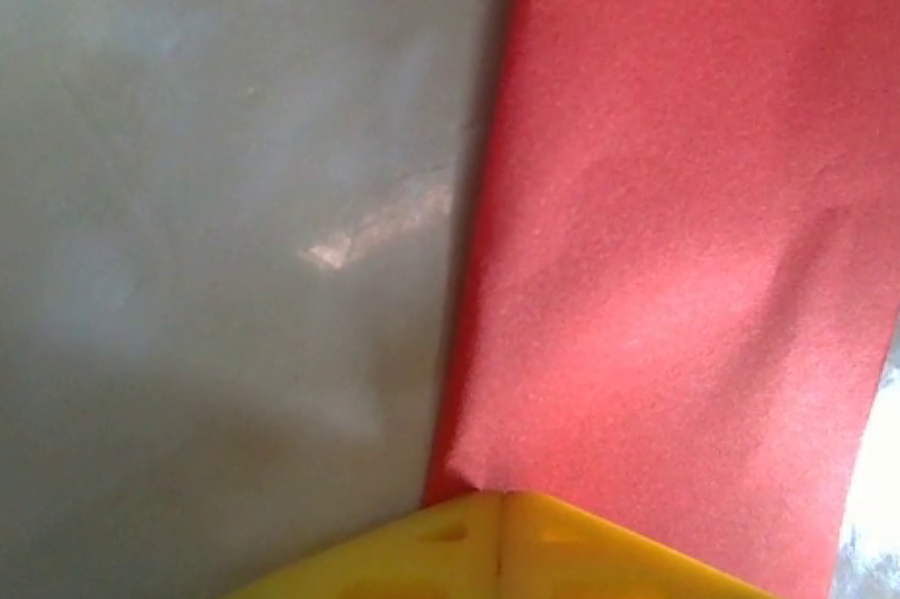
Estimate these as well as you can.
In this camera frame, the fingers aim at the red paper near (x=740, y=168) once they move up.
Projected onto the approach axis, the distance from the fingertips to the red paper near (x=740, y=168) comes to one inch.
